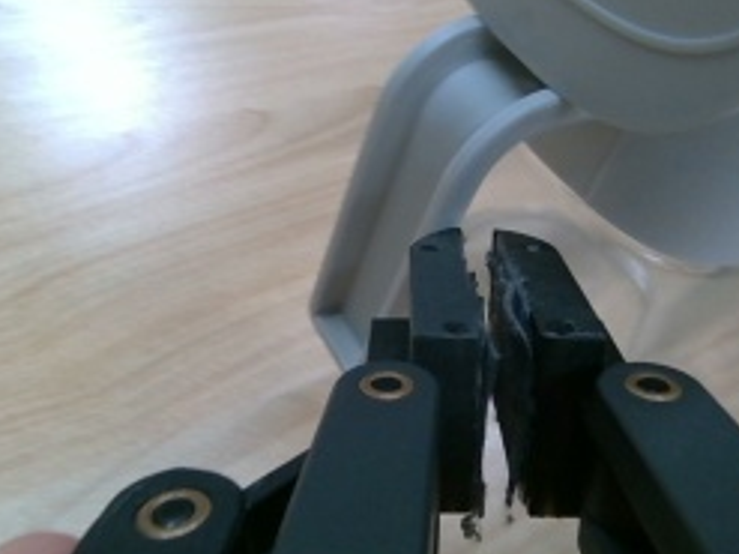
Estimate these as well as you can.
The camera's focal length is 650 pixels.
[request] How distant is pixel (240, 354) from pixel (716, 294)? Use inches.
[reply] Best guess: 6.1 inches.
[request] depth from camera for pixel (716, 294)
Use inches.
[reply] About 8.2 inches from the camera.
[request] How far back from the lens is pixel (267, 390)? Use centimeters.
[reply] The depth is 15.6 centimeters.
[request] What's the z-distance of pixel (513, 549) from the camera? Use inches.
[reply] Depth: 5.6 inches.
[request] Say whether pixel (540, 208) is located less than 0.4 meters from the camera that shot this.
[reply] Yep
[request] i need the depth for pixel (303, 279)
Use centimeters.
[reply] It's 17.8 centimeters away.
